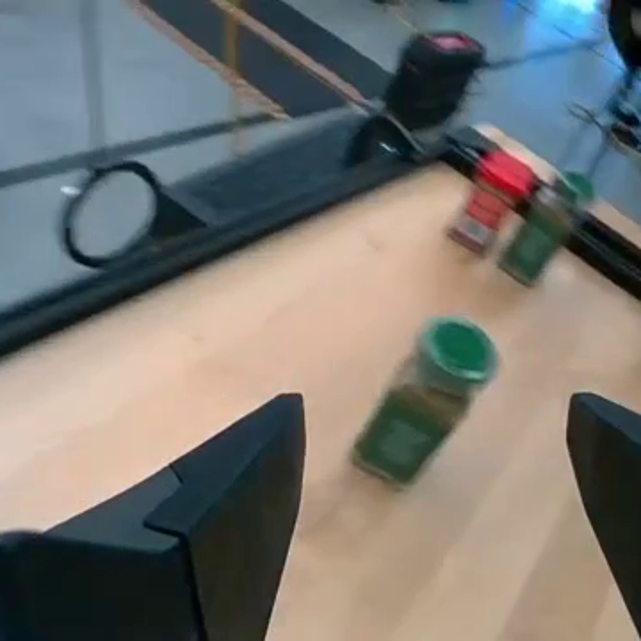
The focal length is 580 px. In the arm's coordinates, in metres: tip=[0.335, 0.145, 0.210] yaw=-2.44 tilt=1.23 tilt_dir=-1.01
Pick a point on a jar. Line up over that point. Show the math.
Jar: pixel (426, 401)
Spot straight below the gripper: below the image
Gap right in the image ~ 0.061 m
Gap up in the image ~ 0.129 m
Image right, in the arm's axes = (cos(yaw), sin(yaw)) = (cos(-2.44), sin(-2.44)) = (-0.764, -0.645)
Image up, in the arm's axes = (-sin(yaw), cos(yaw)) = (0.645, -0.764)
Move = gap right * image right + gap up * image up = 0.061 * (-0.764, -0.645) + 0.129 * (0.645, -0.764) = (0.037, -0.138) m
New position = tip + move = (0.335, 0.145) + (0.037, -0.138) = (0.372, 0.007) m
Length of the move = sqrt(0.037**2 + (-0.138)**2) = 0.143 m
Lined up before moving (within 0.02 m)? 0.143 >= 0.02, so no
